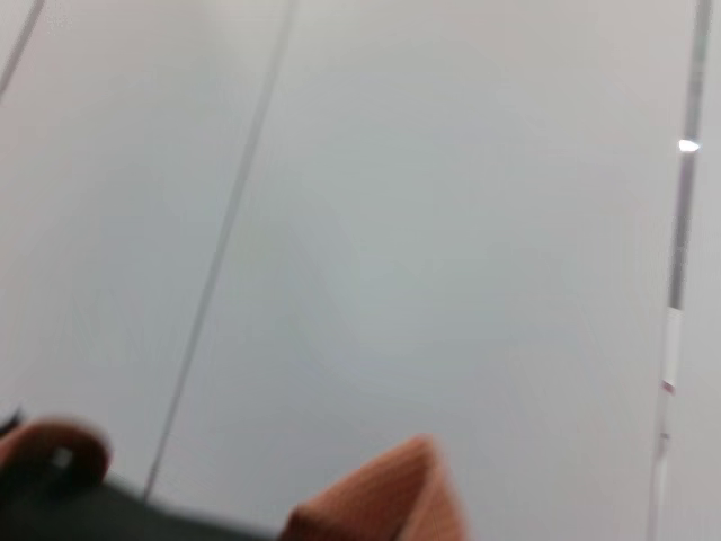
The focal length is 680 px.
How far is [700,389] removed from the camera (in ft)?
1.54

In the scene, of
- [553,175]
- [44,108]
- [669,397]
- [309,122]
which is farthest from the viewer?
[44,108]

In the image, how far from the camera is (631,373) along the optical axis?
1.597 ft

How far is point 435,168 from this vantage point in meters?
0.60

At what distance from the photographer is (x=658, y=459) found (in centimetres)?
46.6

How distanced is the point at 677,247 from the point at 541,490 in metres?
0.20

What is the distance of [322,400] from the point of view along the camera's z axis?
54.9cm

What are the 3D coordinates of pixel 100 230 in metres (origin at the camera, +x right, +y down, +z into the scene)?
(-0.264, -0.041, 0.678)

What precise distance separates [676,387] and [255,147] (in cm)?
42.5

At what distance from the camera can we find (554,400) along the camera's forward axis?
496 millimetres

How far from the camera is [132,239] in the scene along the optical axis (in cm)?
66.3

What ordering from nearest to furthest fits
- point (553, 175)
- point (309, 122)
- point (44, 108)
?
1. point (553, 175)
2. point (309, 122)
3. point (44, 108)

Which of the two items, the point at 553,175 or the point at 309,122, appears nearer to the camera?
the point at 553,175

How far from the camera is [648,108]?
0.56 m

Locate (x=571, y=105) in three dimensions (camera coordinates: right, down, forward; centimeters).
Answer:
(17.1, -14.0, 57.8)

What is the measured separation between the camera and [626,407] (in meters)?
0.48

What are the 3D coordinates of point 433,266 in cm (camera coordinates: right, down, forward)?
(5.4, -0.5, 56.4)

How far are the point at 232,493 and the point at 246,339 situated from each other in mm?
125

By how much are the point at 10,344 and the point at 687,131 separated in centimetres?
62.8

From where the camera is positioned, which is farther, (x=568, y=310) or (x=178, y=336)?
(x=178, y=336)

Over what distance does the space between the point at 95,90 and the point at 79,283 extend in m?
0.23

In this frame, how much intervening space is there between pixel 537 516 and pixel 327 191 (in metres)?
0.33

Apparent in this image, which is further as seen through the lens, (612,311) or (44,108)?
(44,108)
